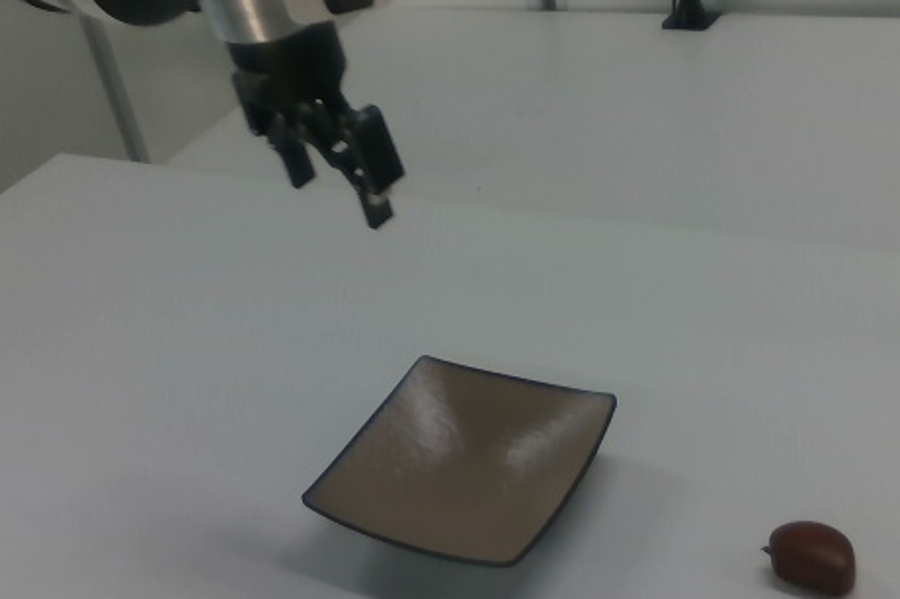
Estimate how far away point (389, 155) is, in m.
0.82
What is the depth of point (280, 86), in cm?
79.1
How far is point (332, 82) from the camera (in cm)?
80.5
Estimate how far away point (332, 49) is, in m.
0.80
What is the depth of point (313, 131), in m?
0.83
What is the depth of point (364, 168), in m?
0.81
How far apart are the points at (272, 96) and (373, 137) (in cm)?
7.3
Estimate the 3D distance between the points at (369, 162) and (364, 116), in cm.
3.3
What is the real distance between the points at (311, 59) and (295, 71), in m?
0.01
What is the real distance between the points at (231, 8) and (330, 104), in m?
0.10
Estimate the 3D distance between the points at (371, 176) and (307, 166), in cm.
12.8
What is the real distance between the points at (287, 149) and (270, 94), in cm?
11.3
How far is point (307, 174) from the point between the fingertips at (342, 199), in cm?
4.4
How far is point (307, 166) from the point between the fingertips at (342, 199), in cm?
4.6
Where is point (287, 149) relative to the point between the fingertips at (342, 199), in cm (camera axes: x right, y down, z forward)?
-4.2, -3.9, 0.3
